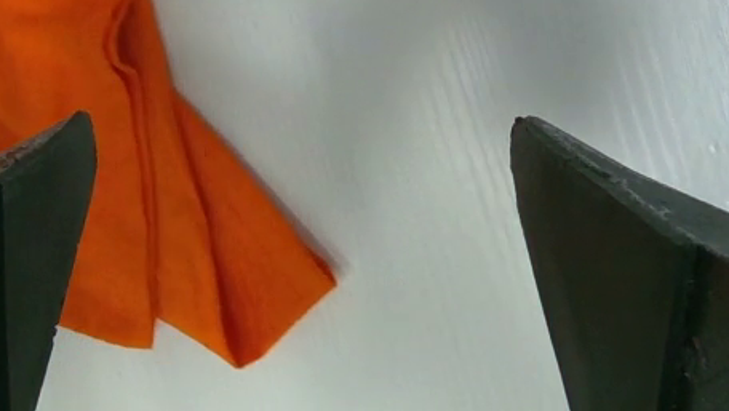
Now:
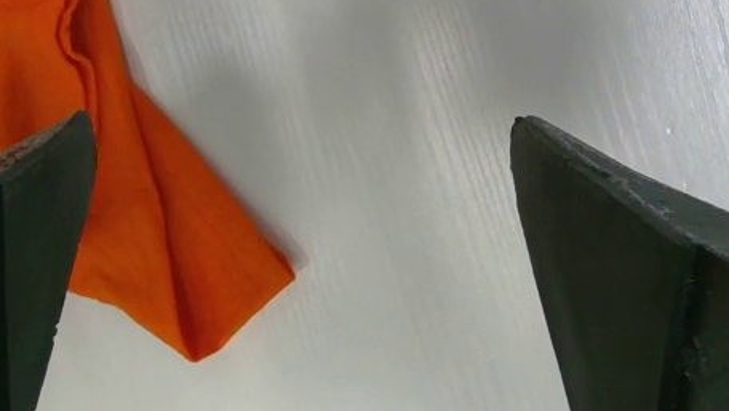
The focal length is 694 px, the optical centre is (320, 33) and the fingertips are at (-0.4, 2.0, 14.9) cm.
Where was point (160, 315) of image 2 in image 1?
[205, 323]
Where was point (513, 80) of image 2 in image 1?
[539, 87]
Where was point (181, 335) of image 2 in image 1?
[226, 342]
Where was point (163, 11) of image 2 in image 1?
[207, 22]
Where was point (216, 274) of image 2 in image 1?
[259, 281]
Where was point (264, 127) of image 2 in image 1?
[305, 135]
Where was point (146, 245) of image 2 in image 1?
[191, 253]
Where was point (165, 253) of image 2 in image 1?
[210, 260]
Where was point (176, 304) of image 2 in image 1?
[221, 312]
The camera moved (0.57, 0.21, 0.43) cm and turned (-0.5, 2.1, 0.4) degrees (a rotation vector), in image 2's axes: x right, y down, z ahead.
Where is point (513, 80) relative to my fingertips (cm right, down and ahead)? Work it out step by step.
Same point in image 1: (539, 87)
Lens distortion: too large to triangulate
Depth by eye ≈ 20.2 cm
Right of the camera = (x − centre x) × depth / focal length = (513 − 320) × 20.2 / 694 = 5.6 cm
Down from the camera = (y − centre y) × depth / focal length = (80 − 33) × 20.2 / 694 = 1.4 cm
Offset = (right, down, depth) − fingertips = (5.6, 1.4, 20.2) − (-0.4, 2.0, 14.9) = (6.0, -0.6, 5.3) cm
Between the fingers? no
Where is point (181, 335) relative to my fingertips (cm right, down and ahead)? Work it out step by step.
Same point in image 1: (226, 342)
Lens distortion: small, but the point shifts too little to triangulate reliably
Depth by eye ≈ 24.4 cm
Right of the camera = (x − centre x) × depth / focal length = (181 − 320) × 24.4 / 694 = -4.9 cm
Down from the camera = (y − centre y) × depth / focal length = (335 − 33) × 24.4 / 694 = 10.6 cm
Offset = (right, down, depth) − fingertips = (-4.9, 10.6, 24.4) − (-0.4, 2.0, 14.9) = (-4.5, 8.6, 9.5) cm
Between the fingers? no
